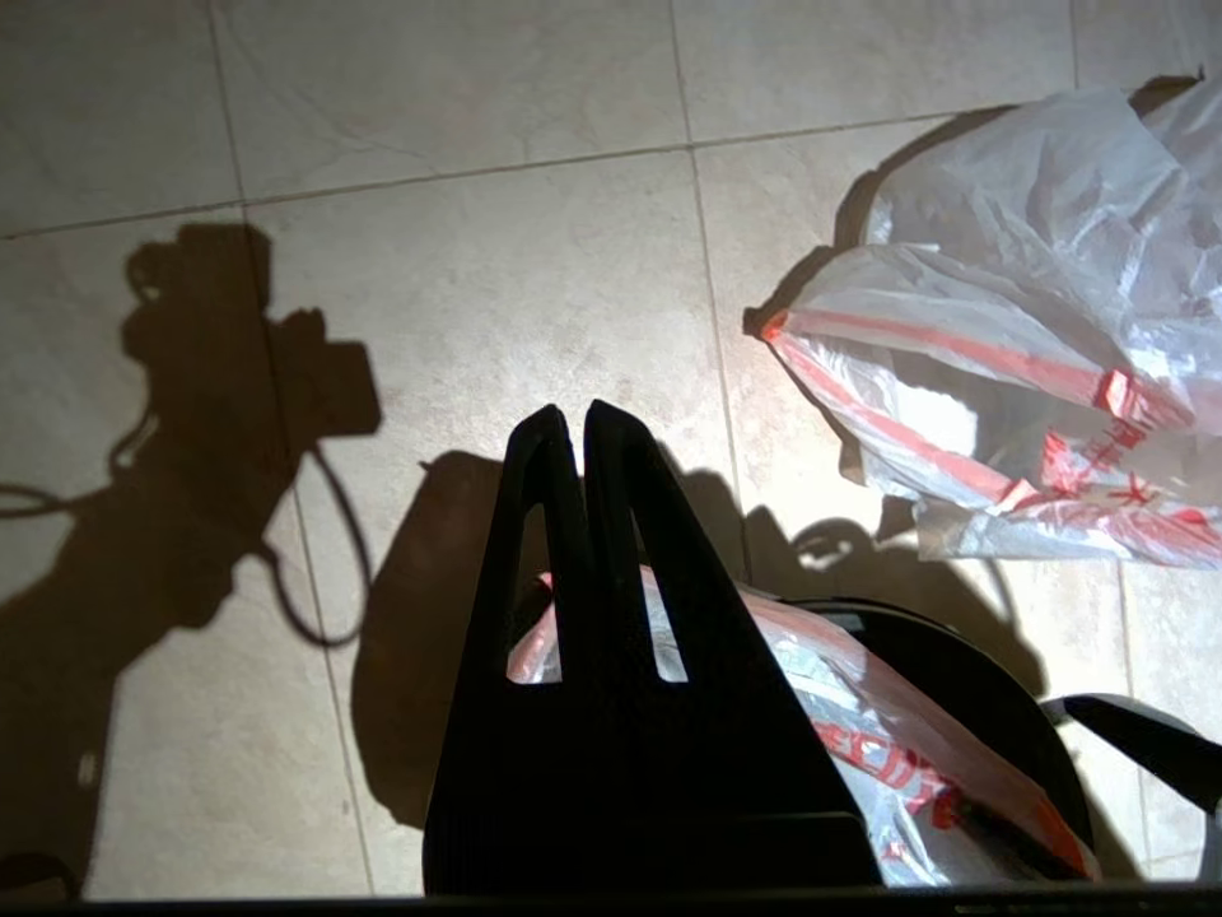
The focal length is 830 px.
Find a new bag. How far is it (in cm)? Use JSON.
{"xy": [1088, 331], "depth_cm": 42.2}
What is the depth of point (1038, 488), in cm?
54.6
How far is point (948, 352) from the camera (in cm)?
46.2
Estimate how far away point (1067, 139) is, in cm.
51.6
